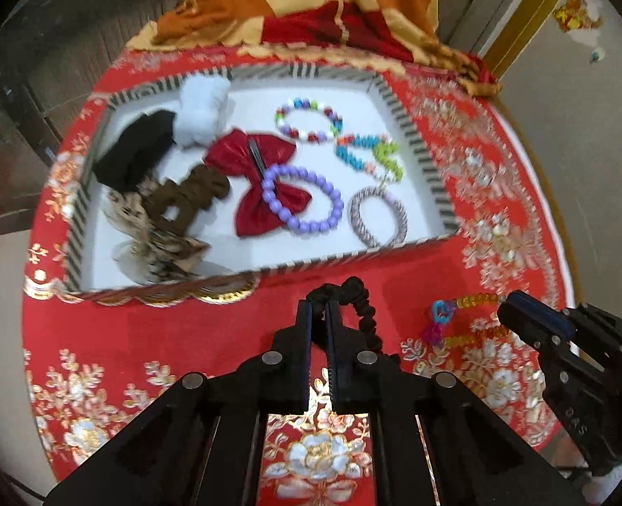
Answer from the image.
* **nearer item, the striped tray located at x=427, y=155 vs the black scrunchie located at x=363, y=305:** the black scrunchie
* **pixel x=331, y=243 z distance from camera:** 8.2 inches
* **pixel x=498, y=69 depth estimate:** 20.1 inches
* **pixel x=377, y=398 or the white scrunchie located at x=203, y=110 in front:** pixel x=377, y=398
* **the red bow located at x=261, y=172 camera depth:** 7.7 inches
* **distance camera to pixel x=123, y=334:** 6.1 inches
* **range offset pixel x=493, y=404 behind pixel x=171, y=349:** 1.0 inches
